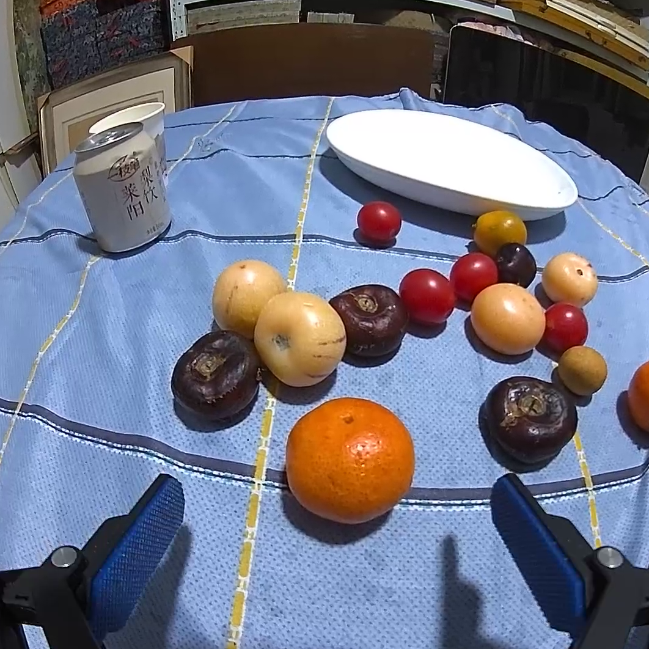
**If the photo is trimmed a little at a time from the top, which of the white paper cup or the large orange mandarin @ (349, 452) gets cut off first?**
The white paper cup.

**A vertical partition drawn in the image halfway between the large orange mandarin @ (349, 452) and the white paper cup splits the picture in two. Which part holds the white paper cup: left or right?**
Left.

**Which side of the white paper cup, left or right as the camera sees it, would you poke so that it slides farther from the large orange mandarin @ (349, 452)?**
Right.

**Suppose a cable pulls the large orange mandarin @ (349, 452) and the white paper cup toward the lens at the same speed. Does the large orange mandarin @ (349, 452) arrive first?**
Yes.

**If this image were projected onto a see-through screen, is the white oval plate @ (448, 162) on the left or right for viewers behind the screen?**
Left.

